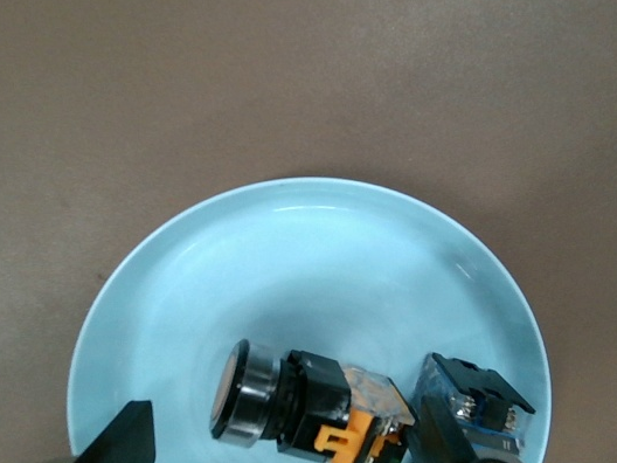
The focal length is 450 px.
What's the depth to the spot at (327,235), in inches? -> Roughly 7.1in.
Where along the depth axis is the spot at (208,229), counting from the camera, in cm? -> The depth is 17.7cm.
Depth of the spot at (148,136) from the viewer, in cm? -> Roughly 17.9cm from the viewpoint.
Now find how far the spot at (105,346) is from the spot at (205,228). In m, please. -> About 0.061m apart.
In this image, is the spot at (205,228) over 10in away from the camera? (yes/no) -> no
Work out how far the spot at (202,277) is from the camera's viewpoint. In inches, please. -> The depth is 7.2in.
